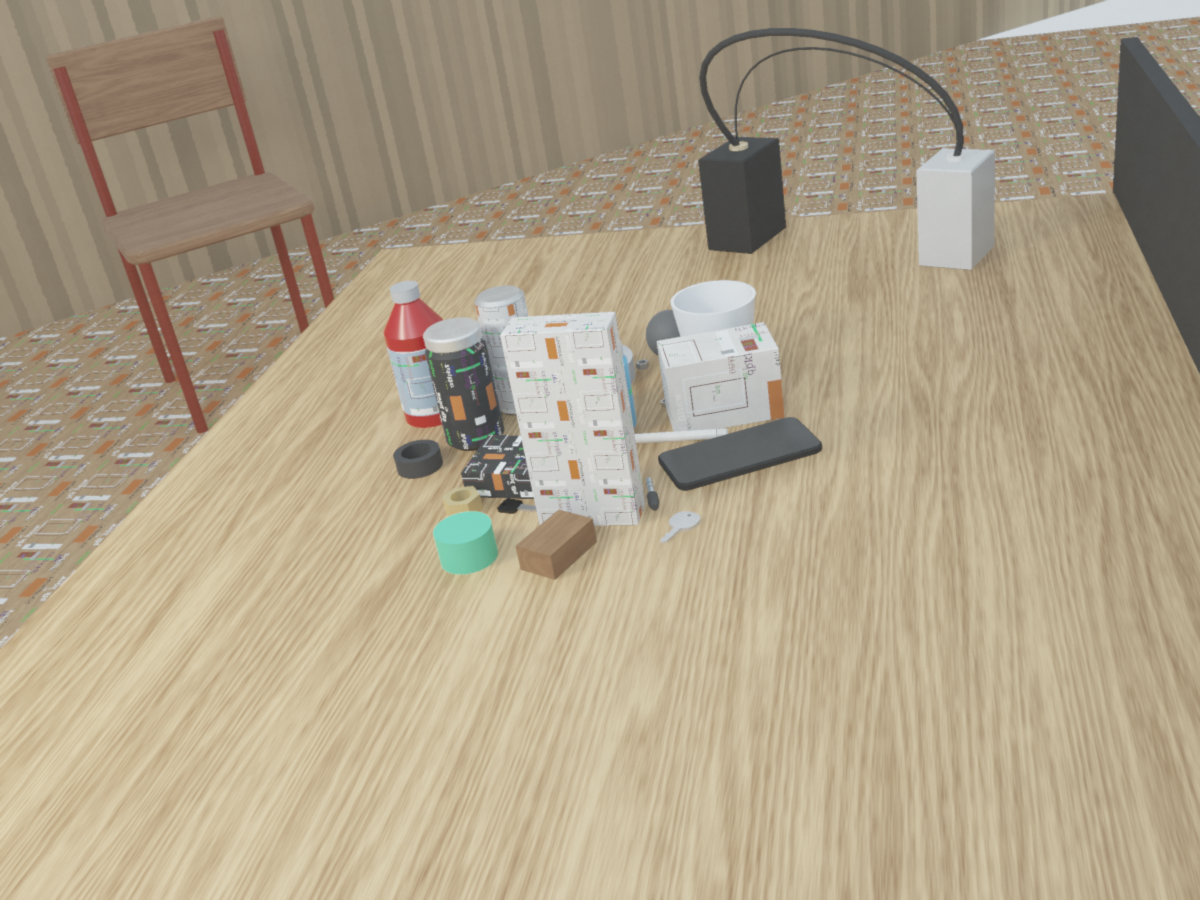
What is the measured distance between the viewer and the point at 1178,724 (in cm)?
80.2

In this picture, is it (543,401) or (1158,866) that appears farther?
(543,401)

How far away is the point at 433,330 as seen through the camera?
1.245 meters

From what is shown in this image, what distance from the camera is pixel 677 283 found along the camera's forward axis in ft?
5.259

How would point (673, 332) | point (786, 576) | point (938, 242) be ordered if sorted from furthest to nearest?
point (938, 242) → point (673, 332) → point (786, 576)

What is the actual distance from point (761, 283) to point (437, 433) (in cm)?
48.6

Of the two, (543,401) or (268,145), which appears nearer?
(543,401)

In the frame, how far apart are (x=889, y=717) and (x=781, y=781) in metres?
0.094

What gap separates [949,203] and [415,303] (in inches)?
25.64

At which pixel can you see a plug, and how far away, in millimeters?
[652,495], 1130 millimeters

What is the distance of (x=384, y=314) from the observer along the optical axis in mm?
1665

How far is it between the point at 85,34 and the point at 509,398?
2.889 metres

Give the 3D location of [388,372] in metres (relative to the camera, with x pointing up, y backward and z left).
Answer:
(0.094, -1.492, 0.257)

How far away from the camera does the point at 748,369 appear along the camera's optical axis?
3.982 feet

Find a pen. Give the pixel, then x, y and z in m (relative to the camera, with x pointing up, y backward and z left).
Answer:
[679, 436], at (0.013, -1.227, -0.079)

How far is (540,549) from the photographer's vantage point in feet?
3.451

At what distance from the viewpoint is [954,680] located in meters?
0.870

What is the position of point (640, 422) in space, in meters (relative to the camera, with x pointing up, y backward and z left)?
(0.029, -1.281, -0.042)

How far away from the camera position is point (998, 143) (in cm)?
394.8
